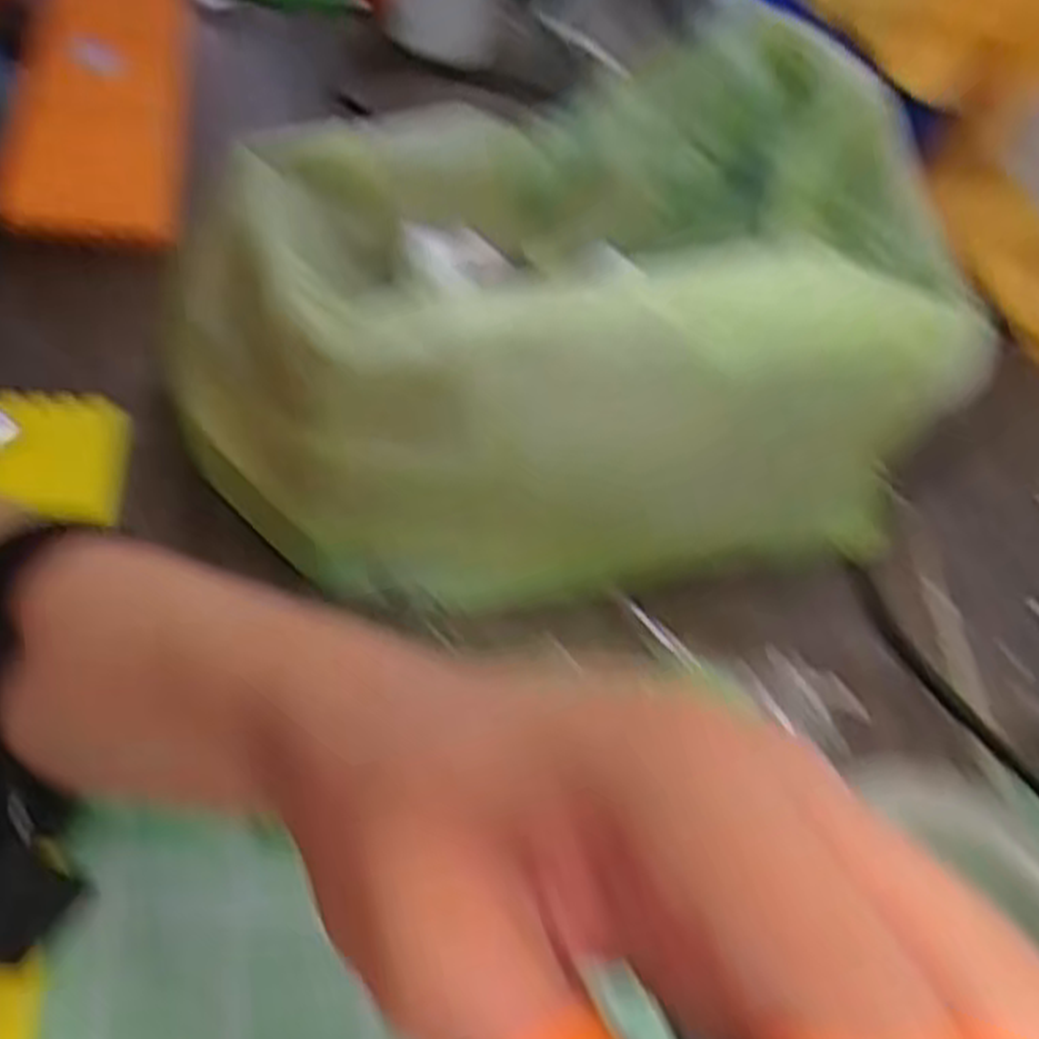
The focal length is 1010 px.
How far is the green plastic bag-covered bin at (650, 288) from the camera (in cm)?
42.6
